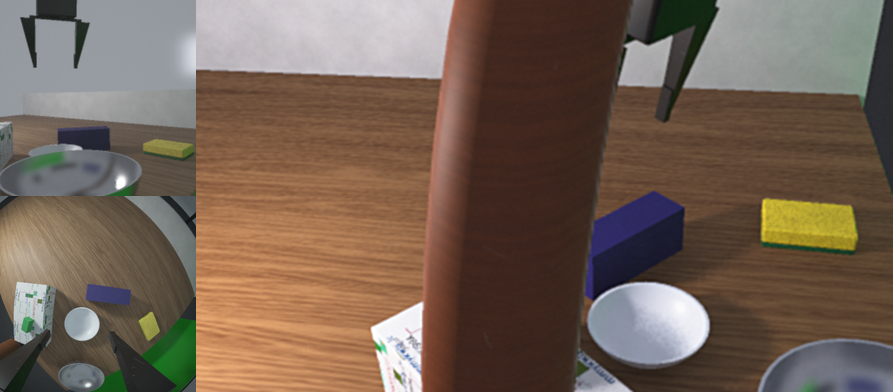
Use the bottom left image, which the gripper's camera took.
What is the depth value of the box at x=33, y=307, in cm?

24 centimetres

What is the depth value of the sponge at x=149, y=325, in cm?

34 centimetres

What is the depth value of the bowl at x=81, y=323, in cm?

34 centimetres

